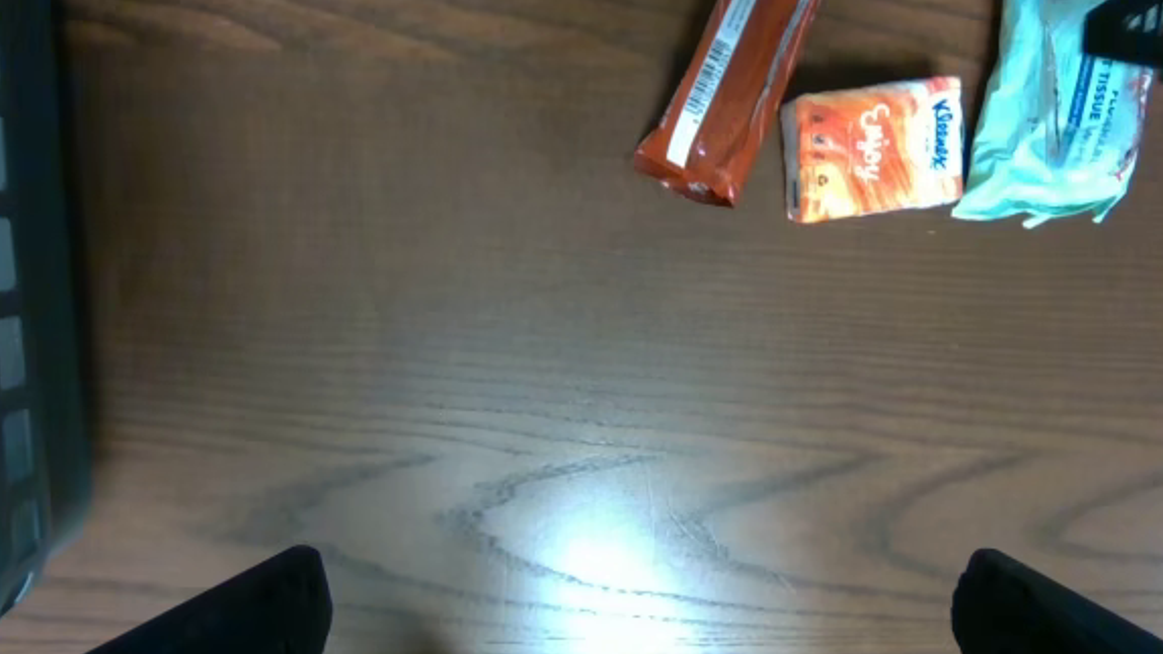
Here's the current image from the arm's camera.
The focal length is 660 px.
camera fixed. does the orange tissue pack at (870, 138) move left or right to get centred horizontally?
Answer: Left
On the image's horizontal axis, does the orange tissue pack at (870, 138) fall left or right of the red-orange snack bar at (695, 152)?
Answer: Right
What horizontal direction, left or right, takes the teal wipes pack at (1060, 130) to the red-orange snack bar in this picture?
Answer: Left
